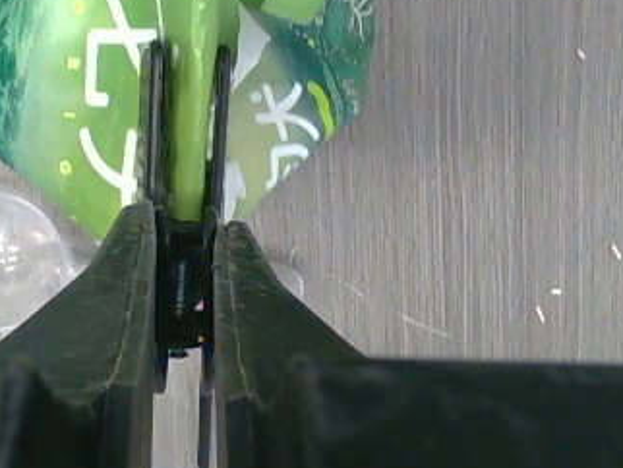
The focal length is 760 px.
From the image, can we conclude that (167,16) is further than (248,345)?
Yes

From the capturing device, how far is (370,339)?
1.300 ft

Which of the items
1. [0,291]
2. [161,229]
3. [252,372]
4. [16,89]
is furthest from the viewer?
[0,291]

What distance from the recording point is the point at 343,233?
377 mm

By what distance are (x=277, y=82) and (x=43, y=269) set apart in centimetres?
18.9

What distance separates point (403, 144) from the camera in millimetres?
374

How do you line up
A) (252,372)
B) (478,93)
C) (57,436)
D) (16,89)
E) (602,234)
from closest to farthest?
(57,436) → (252,372) → (16,89) → (478,93) → (602,234)

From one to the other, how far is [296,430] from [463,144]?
0.350 metres

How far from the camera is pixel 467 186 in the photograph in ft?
1.280

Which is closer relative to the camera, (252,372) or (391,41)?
(252,372)

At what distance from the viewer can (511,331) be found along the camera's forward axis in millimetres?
419

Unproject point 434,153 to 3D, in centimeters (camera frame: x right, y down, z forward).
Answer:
(5.9, -4.0, 38.0)

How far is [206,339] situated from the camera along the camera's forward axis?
0.138 metres

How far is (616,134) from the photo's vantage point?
407mm

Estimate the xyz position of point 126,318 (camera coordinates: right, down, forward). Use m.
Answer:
(-0.023, 0.010, 0.093)

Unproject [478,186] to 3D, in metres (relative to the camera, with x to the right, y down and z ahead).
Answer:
(0.082, -0.025, 0.392)

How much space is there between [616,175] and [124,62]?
1.019 feet

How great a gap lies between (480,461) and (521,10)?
1.220 feet

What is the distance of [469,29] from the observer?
14.53 inches

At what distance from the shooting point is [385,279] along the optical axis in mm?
390

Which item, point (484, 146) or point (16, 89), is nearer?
point (16, 89)

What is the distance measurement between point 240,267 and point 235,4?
78mm

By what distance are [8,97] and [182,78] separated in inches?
2.68
